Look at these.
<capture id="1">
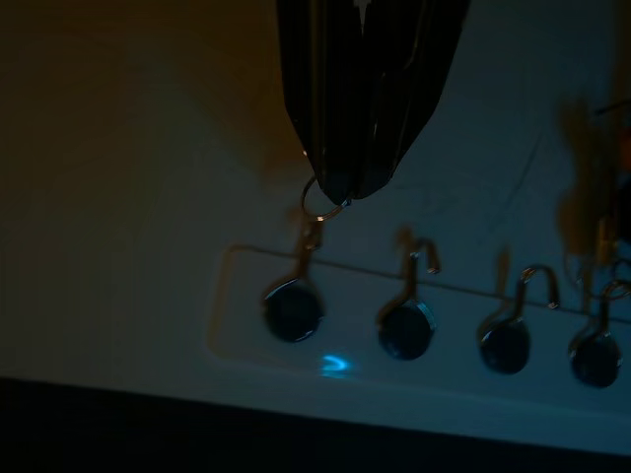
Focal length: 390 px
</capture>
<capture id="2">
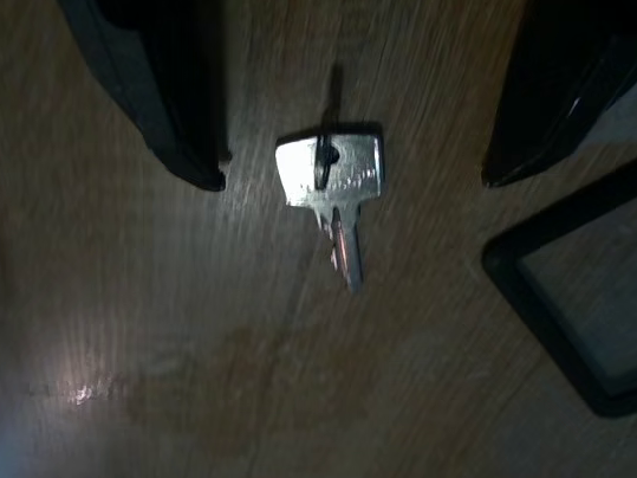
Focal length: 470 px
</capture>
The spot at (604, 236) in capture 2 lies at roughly 0.13m from the camera.
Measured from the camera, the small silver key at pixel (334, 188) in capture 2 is 0.12m away.
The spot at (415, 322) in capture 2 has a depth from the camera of 0.15m.
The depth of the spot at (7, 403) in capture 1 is 0.13m.
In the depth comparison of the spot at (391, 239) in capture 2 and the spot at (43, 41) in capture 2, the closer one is the spot at (43, 41) in capture 2.
